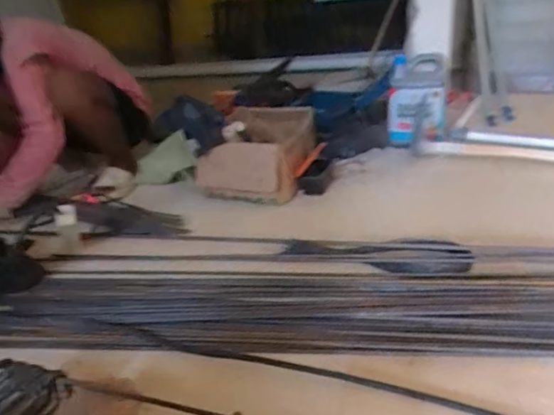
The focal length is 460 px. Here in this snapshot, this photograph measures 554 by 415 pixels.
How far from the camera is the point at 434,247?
3.465ft

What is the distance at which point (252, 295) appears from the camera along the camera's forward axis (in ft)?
3.25

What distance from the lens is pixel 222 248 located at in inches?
45.47

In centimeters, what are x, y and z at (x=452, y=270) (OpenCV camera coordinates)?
(37.5, 13.4, 98.8)

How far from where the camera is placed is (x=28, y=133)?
1186mm

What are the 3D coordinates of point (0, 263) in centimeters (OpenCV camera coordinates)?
(-69.8, 14.3, 116.8)

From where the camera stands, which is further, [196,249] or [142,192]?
[142,192]

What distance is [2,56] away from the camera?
1221mm

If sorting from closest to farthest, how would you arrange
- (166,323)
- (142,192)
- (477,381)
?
(477,381), (166,323), (142,192)

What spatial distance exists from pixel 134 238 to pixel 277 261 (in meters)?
0.44

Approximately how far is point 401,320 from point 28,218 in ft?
3.58

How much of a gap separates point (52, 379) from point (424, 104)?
132.8cm

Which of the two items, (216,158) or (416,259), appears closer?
(416,259)

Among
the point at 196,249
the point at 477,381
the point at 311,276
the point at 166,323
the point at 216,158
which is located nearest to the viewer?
the point at 477,381

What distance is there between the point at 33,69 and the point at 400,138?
117.0 cm

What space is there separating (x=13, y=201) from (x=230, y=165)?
640 mm

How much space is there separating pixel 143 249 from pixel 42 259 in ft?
0.81

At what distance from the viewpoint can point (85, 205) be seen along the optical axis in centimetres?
144.9

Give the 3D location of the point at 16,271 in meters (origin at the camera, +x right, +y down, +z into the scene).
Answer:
(-0.647, 0.160, 1.150)

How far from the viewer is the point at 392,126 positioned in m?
1.66

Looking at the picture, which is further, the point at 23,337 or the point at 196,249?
the point at 196,249

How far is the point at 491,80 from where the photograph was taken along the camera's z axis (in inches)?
81.81

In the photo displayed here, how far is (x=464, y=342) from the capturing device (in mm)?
812
